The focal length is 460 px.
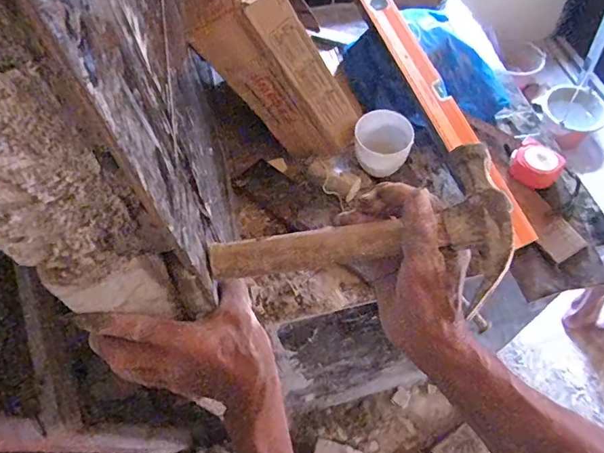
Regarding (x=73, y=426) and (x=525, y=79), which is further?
(x=525, y=79)

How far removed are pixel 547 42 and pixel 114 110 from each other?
7.940 feet

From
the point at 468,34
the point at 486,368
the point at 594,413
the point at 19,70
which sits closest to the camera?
the point at 19,70

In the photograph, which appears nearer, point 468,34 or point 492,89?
point 492,89

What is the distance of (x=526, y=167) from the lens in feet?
2.369

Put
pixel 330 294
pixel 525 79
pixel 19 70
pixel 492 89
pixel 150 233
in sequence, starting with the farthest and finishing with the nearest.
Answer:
pixel 525 79
pixel 492 89
pixel 330 294
pixel 150 233
pixel 19 70

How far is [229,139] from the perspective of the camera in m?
0.754

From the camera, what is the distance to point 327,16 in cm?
107.9

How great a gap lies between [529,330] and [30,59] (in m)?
1.539

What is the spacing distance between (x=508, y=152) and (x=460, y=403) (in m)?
0.576

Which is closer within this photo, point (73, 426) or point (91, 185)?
point (91, 185)

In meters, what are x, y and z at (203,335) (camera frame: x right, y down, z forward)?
(-0.078, 0.086, 0.372)

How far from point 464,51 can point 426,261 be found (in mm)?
676

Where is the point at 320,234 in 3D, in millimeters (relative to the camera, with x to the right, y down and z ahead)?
(15, 6, 353)

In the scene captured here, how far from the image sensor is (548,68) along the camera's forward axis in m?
1.954

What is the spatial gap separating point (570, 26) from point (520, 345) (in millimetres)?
1497

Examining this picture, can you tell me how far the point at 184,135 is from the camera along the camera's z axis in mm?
725

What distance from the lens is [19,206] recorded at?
9.28 inches

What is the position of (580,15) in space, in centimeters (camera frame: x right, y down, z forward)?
(117.2, -88.7, 180.8)

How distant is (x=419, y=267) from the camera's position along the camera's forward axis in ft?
1.060

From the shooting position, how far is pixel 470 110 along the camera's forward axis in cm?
82.0

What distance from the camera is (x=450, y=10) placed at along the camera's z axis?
3.508ft

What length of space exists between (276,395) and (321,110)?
456mm
